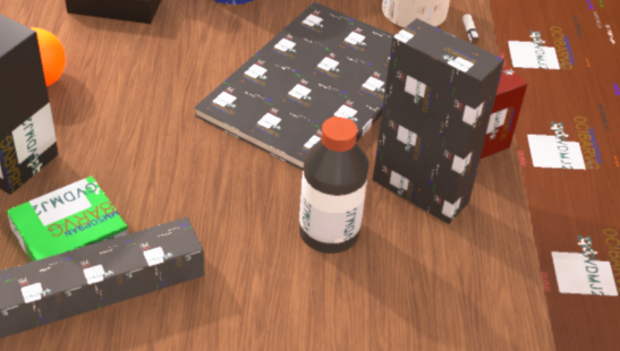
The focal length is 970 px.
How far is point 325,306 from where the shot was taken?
0.861m

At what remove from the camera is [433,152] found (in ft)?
2.928

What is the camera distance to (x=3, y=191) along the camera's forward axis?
93.4 cm

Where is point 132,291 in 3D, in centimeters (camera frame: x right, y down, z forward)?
(-15.6, 10.2, 84.7)

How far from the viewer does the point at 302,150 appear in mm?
980

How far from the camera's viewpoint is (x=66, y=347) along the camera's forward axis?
815 millimetres

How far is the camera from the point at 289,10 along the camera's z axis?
3.819 feet

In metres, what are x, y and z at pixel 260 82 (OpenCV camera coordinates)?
(-0.054, -0.102, 1.050)

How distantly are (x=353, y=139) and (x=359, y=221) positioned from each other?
0.333 feet

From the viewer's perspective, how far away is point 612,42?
2.452 m

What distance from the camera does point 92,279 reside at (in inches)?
32.24

